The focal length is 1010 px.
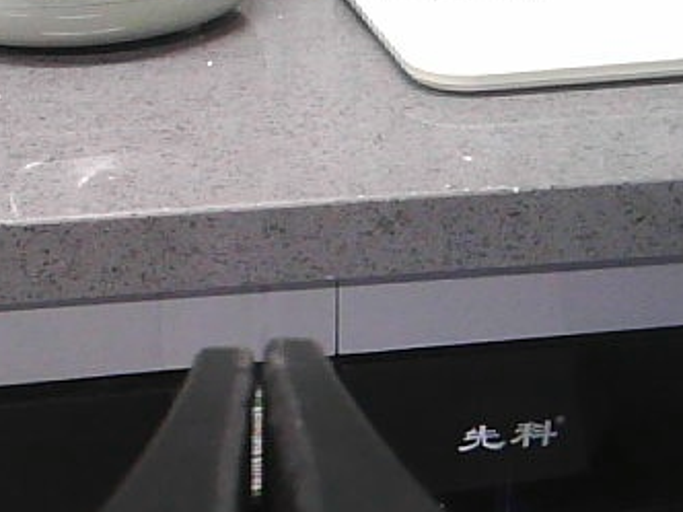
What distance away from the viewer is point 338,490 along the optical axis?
0.09m

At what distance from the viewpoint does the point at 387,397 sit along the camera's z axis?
1.637 ft

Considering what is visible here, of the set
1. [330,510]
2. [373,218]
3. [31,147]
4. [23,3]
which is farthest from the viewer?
[23,3]

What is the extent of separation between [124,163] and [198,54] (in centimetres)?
16.3

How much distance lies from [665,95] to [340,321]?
0.690 ft

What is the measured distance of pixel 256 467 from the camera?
11.7cm

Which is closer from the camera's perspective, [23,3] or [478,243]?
[478,243]

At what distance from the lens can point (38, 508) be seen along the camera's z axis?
1.612ft

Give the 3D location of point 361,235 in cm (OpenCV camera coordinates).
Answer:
(0.8, -0.9, 43.9)

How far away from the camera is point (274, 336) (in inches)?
18.60

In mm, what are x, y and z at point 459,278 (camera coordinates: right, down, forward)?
(53, 10, 472)

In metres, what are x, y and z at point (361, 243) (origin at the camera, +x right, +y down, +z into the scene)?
(0.008, -0.005, 0.442)

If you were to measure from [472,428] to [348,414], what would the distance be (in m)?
0.43

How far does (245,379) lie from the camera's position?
0.353 ft

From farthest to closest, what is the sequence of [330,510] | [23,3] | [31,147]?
[23,3] → [31,147] → [330,510]

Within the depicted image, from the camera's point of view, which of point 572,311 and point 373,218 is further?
point 572,311

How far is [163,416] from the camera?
0.48 meters

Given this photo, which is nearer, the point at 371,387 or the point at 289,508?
the point at 289,508

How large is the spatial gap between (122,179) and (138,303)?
0.06 metres

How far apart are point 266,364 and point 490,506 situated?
451 mm

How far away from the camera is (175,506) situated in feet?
0.27

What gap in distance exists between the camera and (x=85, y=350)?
0.46 meters

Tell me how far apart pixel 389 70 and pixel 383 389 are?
0.19m
